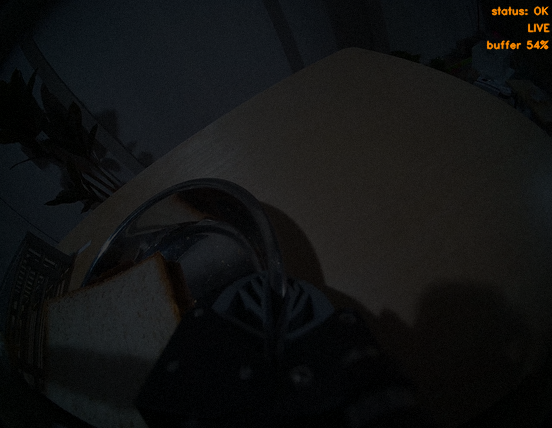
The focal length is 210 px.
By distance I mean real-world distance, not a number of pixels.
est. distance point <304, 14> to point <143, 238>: 1740 mm
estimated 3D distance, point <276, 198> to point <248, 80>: 1375 mm
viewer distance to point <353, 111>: 200 mm
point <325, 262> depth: 129 mm
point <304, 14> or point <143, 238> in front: Point <143, 238>
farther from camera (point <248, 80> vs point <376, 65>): Point <248, 80>
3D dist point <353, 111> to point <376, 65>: 106 mm
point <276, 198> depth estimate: 176 mm
